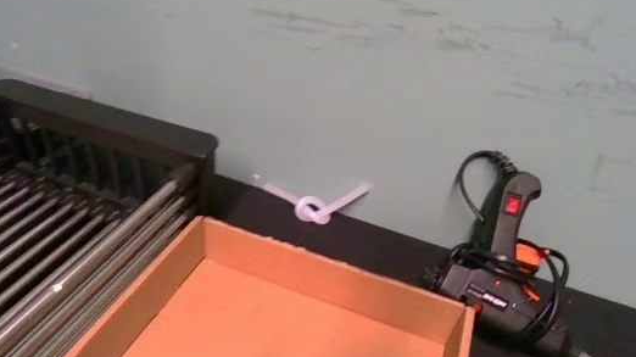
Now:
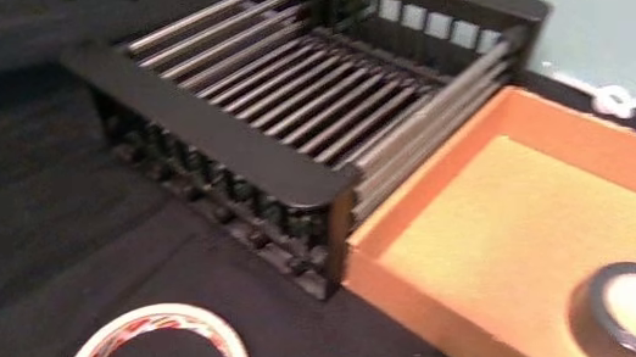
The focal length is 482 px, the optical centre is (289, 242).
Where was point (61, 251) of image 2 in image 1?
out of view
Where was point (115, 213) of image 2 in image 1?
out of view
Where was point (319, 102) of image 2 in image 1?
[9, 252]
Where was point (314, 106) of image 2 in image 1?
[2, 258]
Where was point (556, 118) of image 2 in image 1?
[246, 243]
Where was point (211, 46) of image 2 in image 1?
out of view
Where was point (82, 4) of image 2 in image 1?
out of view
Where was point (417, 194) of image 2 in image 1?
out of view
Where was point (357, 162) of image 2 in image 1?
out of view
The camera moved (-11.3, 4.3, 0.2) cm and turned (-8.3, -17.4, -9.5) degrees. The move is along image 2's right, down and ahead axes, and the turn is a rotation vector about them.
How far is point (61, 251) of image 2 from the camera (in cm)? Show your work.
Match in image 1: out of view, so can't triangulate
Depth by eye ≈ 30.8 cm
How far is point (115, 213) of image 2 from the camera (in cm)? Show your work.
Match in image 1: out of view, so can't triangulate
Depth by eye ≈ 33.0 cm
